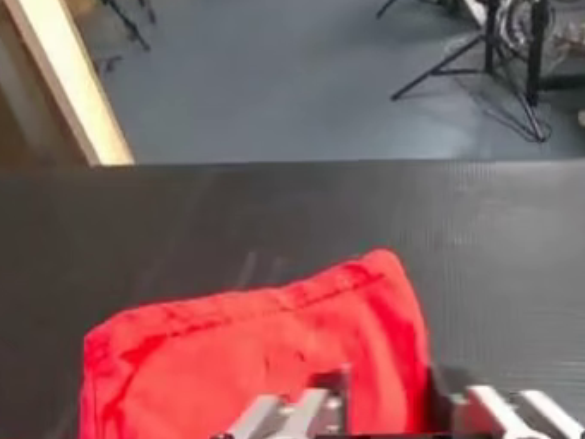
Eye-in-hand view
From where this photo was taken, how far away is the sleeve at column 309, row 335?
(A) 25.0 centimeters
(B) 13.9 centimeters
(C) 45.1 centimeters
A
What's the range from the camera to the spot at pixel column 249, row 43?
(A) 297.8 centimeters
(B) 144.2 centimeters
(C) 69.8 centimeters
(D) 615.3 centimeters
A
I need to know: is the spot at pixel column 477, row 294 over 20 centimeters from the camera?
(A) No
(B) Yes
B
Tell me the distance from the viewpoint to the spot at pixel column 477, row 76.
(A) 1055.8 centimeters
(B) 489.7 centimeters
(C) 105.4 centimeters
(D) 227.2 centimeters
D
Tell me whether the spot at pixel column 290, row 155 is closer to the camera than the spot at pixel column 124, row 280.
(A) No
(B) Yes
A
